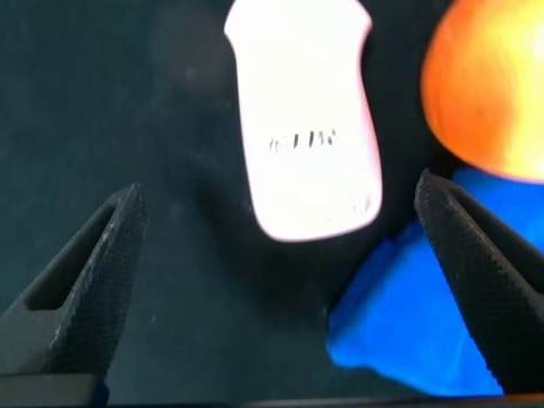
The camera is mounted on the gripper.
Q1. Length of the straight line joining the spot at (262, 266) and the pink bottle at (306, 125)? (Unit: cm)
A1. Approximately 8.3 centimeters.

Q2. Is the spot at (73, 50) nearer the camera than the spot at (392, 342) is? Answer yes or no.
A2. Yes.

Q3. What's the depth of the pink bottle at (306, 125) in this frame? (Unit: cm)
A3. Approximately 13.1 centimeters.

Q4. What is the distance between the spot at (392, 300) and the spot at (73, 50), measured point to point? (Unit: cm)
A4. Approximately 16.8 centimeters.

Q5. How far is the spot at (84, 88) from where the picture was taken? (Unit: cm)
A5. Approximately 14.6 centimeters.

Q6. The spot at (262, 266) closer than 8 centimeters to the lens? Answer yes or no.
A6. No.

